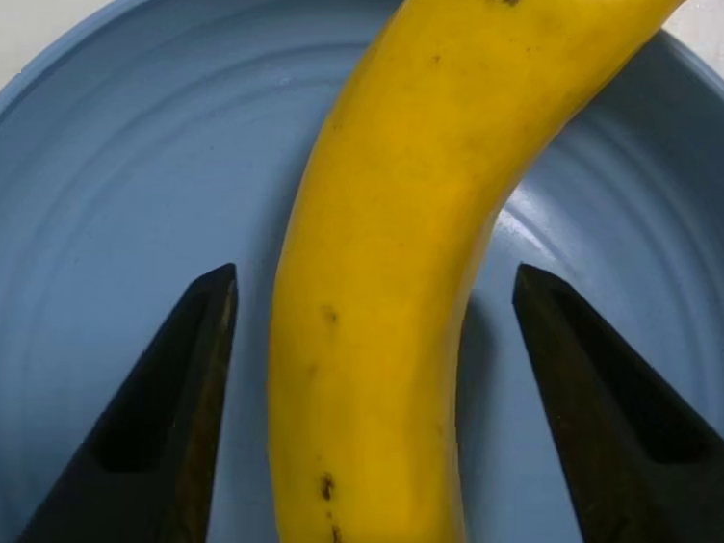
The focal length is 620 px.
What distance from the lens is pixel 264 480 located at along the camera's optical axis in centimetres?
14.8

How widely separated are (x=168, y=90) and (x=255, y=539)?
0.11 m

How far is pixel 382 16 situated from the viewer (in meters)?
0.14

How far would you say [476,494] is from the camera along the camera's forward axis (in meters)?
0.15

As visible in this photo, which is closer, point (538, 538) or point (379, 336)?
point (379, 336)

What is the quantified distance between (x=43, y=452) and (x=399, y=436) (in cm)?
8.9

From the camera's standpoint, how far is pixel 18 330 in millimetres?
137

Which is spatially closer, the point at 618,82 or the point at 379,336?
the point at 379,336

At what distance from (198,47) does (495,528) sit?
130 mm

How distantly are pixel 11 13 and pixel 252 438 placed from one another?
0.405 ft

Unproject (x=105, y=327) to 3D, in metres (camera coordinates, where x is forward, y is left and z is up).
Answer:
(0.142, 0.061, -0.013)

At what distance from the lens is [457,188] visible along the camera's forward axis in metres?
0.11

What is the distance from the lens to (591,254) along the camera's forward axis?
0.15 meters

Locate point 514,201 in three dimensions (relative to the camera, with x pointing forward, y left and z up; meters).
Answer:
(0.151, -0.036, 0.016)

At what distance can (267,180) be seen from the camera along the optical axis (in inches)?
5.84

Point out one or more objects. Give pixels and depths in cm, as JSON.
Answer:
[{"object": "blue plate", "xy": [79, 192], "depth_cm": 14.3}]

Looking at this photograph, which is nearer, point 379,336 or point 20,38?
point 379,336

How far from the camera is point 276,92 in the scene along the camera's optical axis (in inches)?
5.72
